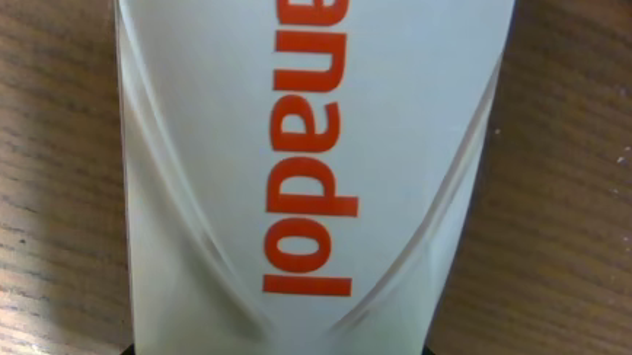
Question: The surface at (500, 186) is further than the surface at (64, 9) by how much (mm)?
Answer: 23 millimeters

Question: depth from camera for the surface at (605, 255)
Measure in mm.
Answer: 110 millimeters

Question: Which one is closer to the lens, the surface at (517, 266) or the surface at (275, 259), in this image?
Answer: The surface at (275, 259)

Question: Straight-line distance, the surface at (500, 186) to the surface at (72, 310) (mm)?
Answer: 91 millimeters

